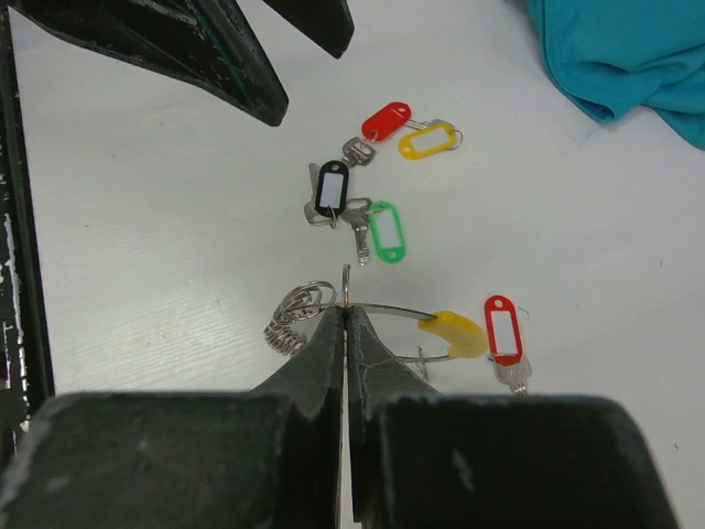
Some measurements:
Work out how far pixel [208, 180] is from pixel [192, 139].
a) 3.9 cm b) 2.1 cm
a

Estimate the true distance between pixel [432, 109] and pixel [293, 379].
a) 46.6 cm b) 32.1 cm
b

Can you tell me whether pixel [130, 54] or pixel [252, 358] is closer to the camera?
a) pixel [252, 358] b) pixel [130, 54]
b

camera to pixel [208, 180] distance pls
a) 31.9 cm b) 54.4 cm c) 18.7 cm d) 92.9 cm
a

